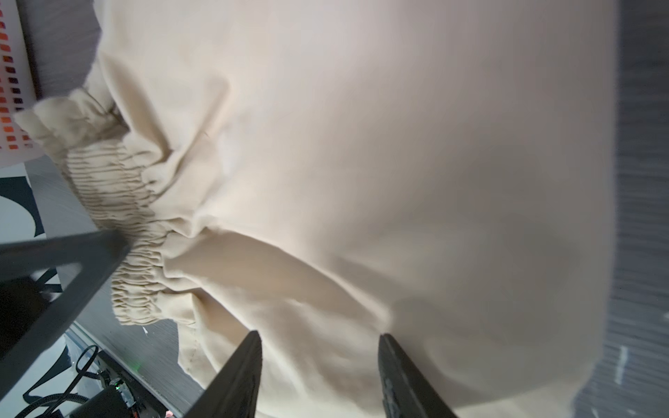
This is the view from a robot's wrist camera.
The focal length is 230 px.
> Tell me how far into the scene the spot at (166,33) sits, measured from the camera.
111 mm.
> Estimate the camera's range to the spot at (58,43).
247 mm.
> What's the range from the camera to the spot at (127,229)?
148 mm.
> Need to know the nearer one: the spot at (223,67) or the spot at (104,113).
The spot at (223,67).
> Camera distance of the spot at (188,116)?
120 mm.
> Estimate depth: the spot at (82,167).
132 mm.
